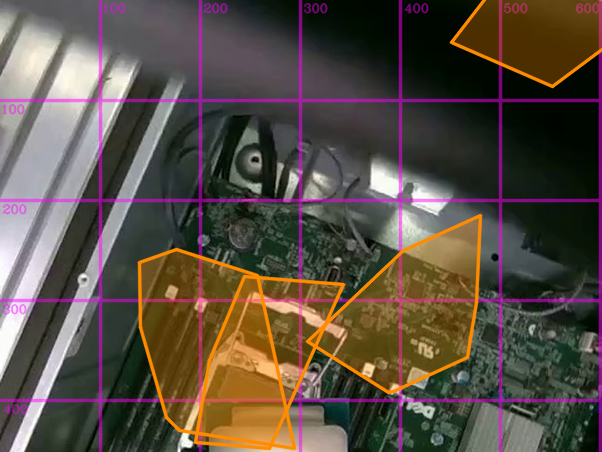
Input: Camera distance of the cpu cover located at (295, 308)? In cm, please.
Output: About 28.0 cm.
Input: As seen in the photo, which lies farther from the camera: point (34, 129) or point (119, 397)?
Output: Probably point (34, 129).
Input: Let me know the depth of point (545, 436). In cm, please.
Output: I'd estimate 33.2 cm.
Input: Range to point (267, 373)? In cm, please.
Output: The depth is 31.9 cm.
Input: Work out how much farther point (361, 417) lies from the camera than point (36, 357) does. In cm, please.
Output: Point (361, 417) is farther by 14.6 cm.
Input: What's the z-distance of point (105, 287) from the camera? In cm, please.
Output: That's 23.1 cm.
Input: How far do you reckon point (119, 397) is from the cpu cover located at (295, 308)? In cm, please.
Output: It comes to 14.0 cm.
